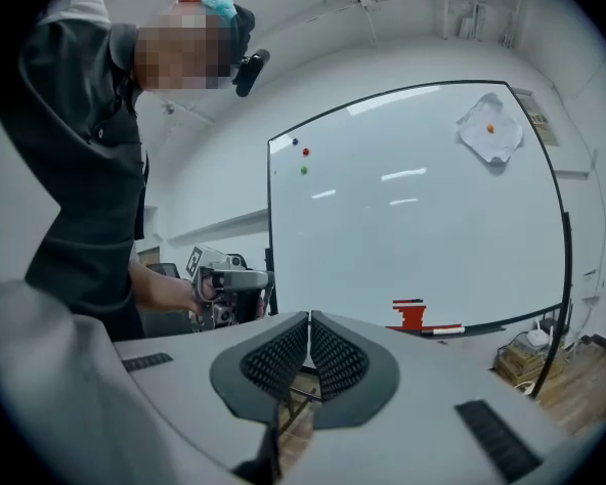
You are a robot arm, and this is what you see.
Query: If you stretched a string from point (416, 299) straight to point (235, 201), how long would it be?
Result: About 1524mm, straight-line.
Query: In this picture, how far from the camera is point (235, 201)?
Result: It's 1401mm away.
Query: I'd like to know which is nearer the camera: point (389, 215) or point (185, 249).
Result: It looks like point (389, 215) is nearer.
Query: How far does the camera sit from point (309, 179)?
Result: About 594mm from the camera.
Query: depth of point (336, 200)
Result: 538mm from the camera.
Query: In this image, which is closer: point (416, 299) or point (177, 246)?
Result: Should be point (416, 299).
Query: Kindly provide the distance between point (336, 200) and point (185, 249).
Result: That's roughly 2461mm.
